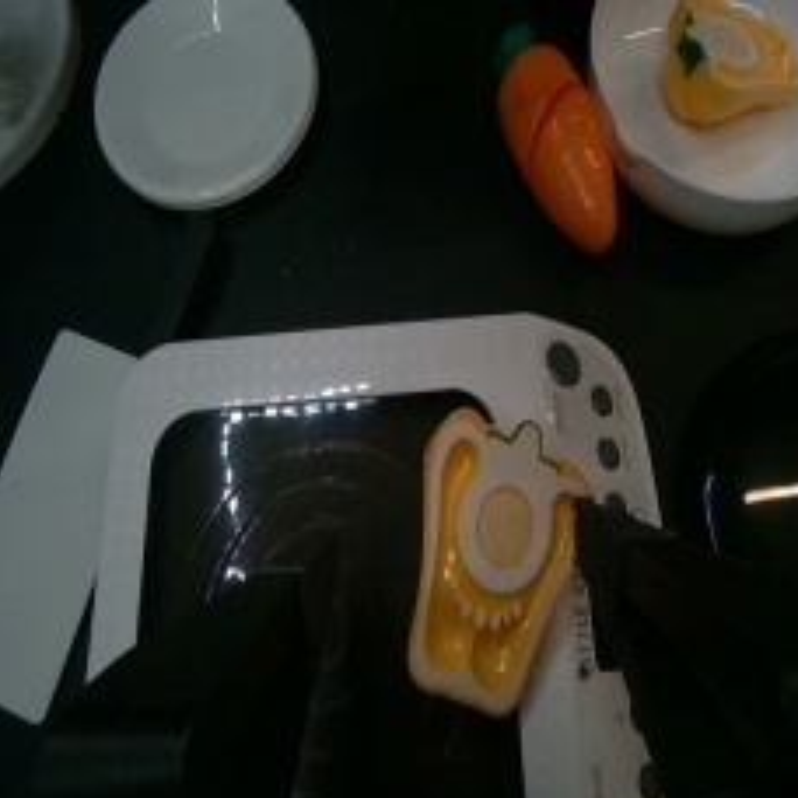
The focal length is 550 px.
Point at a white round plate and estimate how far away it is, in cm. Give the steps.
Location: (204, 96)
Edges: (96, 105), (313, 105)
Apparent size = 313 − 96 = 217 px
Actual size ≈ 10.5 cm
Distance from the camera = focal length × actual size ÷ apparent size = 550 × 10.5 ÷ 217 = 26.6 cm
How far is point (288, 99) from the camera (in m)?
0.263
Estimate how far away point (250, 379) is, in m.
0.198
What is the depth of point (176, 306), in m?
0.234
